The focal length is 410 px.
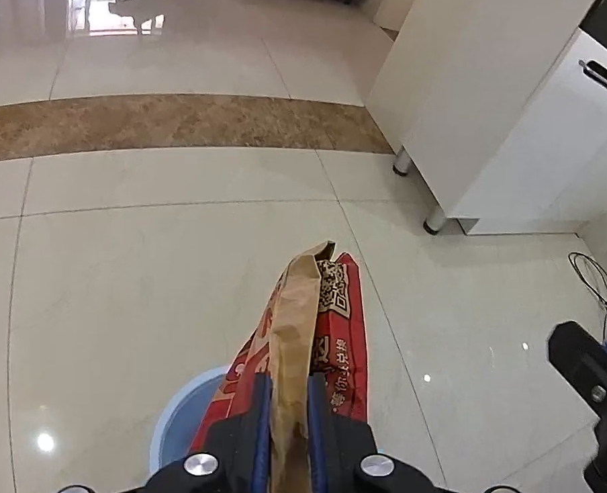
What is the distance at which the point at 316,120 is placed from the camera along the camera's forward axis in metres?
1.29

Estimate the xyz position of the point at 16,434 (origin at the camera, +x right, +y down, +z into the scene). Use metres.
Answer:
(-0.477, 0.302, 0.513)

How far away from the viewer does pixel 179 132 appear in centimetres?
107.0

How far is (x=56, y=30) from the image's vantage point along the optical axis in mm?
1300

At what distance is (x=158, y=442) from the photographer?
38.8 centimetres

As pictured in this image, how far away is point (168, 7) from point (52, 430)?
179.3 cm

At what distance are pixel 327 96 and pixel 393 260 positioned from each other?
712mm

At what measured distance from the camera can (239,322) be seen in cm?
77.9

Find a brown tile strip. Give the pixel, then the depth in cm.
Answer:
(86,138), 96.0 cm

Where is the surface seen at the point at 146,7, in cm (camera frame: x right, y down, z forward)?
(-70.2, -112.1, 158.5)

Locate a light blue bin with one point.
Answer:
(180, 433)

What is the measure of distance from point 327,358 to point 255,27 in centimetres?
186.0

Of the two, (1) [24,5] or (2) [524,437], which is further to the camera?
(1) [24,5]

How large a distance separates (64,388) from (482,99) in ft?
3.50

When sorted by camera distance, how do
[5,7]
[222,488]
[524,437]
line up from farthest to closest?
[5,7]
[524,437]
[222,488]

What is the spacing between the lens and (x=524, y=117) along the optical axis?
787 millimetres

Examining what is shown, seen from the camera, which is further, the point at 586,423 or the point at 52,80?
the point at 52,80

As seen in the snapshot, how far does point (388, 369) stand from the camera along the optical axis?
2.676ft

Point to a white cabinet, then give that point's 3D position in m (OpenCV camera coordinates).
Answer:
(542, 111), at (0.527, -0.309, 0.774)

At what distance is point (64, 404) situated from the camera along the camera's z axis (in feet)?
1.89
